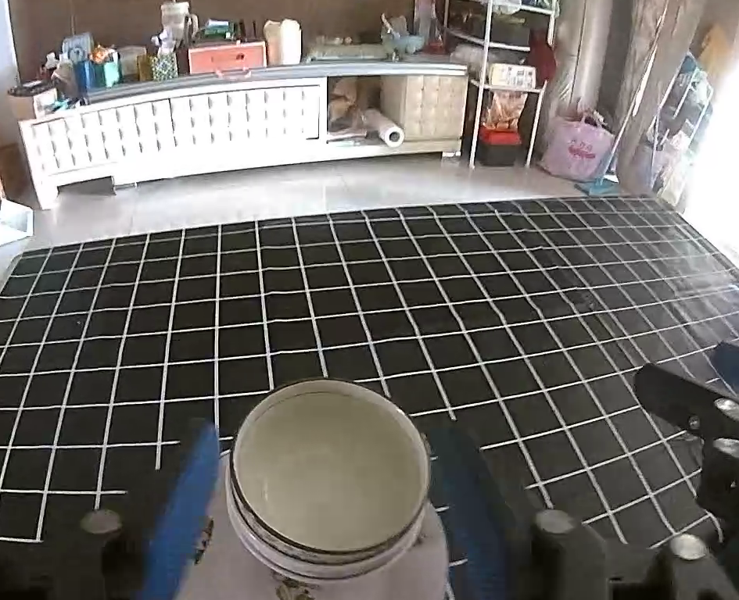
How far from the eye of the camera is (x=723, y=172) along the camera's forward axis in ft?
5.496

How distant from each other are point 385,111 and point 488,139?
1.488 ft

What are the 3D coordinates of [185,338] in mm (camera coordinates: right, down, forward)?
(-189, 40, 470)

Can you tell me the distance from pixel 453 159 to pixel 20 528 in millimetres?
1994

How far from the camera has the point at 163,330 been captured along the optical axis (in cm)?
47.5

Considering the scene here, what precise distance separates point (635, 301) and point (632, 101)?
69.29 inches

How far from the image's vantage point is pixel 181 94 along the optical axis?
149.9cm

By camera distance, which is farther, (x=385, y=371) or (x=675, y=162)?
(x=675, y=162)

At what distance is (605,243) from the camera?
682mm

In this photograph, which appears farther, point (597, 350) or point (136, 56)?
point (136, 56)

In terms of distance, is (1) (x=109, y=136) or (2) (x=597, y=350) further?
(1) (x=109, y=136)

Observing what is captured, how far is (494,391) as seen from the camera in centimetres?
44.1

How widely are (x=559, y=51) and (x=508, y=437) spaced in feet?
6.385

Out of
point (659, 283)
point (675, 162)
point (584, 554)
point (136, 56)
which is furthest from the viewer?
point (675, 162)

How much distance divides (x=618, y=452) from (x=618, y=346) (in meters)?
0.154

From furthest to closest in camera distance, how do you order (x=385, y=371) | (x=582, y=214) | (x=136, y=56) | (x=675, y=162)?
(x=675, y=162) → (x=136, y=56) → (x=582, y=214) → (x=385, y=371)

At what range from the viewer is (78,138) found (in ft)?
4.798

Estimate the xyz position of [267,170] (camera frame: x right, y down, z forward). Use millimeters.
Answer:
(-396, -513, 1825)

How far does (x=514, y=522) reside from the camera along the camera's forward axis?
0.264ft

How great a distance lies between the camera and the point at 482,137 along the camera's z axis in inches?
74.70

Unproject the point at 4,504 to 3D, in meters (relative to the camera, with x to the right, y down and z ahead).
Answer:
(-0.301, 0.174, 0.289)

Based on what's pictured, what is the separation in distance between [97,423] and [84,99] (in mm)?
1517

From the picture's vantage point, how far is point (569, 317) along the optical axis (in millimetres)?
535
